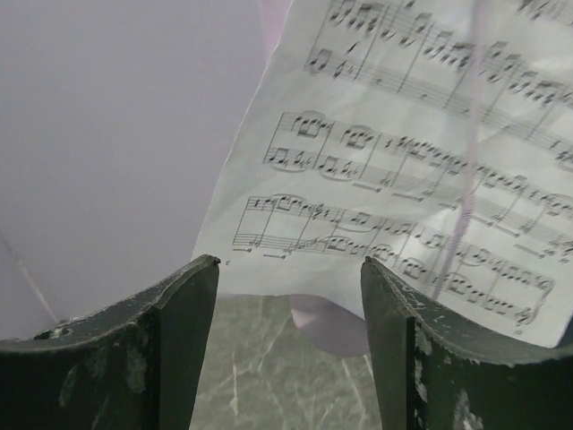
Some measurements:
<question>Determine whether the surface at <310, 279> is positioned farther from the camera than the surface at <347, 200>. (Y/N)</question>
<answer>Y</answer>
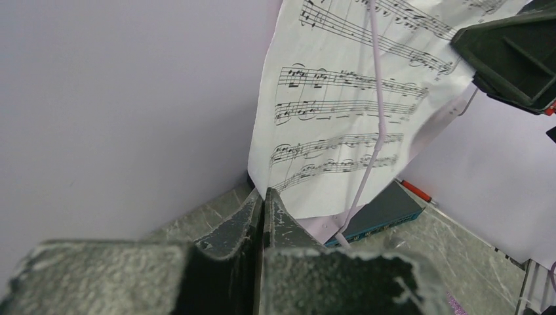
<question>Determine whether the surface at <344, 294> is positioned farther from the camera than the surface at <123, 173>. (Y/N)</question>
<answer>N</answer>
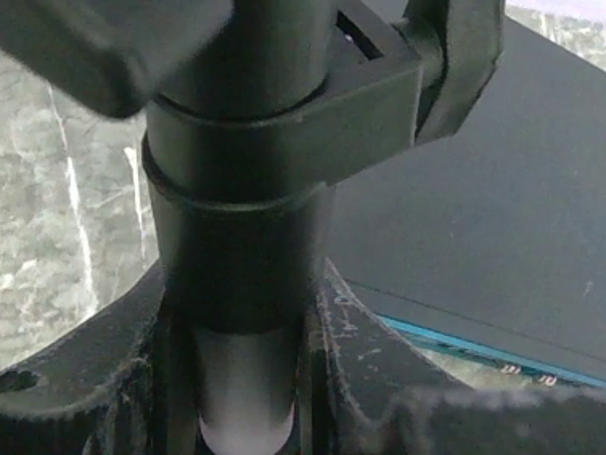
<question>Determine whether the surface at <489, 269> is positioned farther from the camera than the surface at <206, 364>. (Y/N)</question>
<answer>Y</answer>
